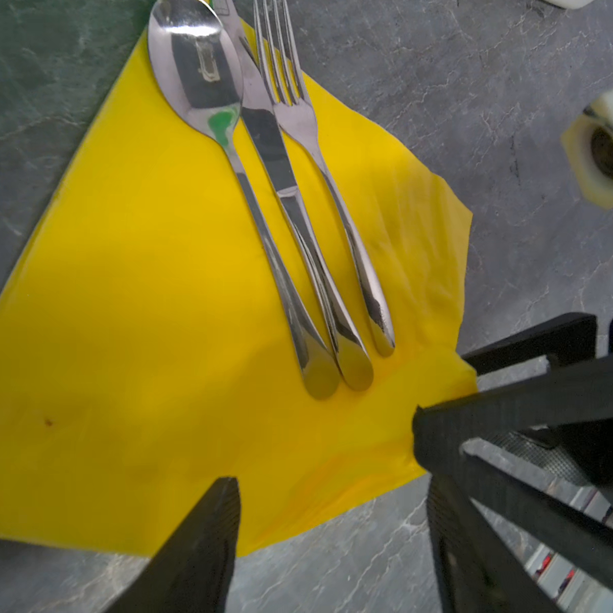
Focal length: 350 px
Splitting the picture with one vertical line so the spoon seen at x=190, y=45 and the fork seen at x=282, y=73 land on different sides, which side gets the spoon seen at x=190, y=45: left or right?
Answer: Left.
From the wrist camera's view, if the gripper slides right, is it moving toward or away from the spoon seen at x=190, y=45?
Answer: Away from.
